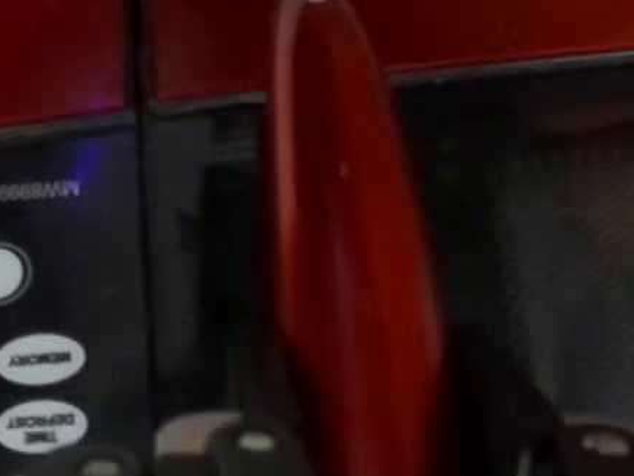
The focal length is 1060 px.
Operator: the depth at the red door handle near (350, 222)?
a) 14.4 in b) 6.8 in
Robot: b
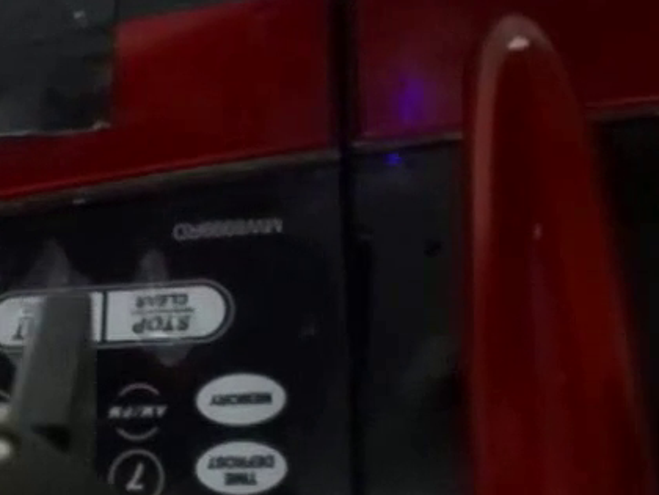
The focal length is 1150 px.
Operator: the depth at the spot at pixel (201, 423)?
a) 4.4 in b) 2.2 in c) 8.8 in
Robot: c
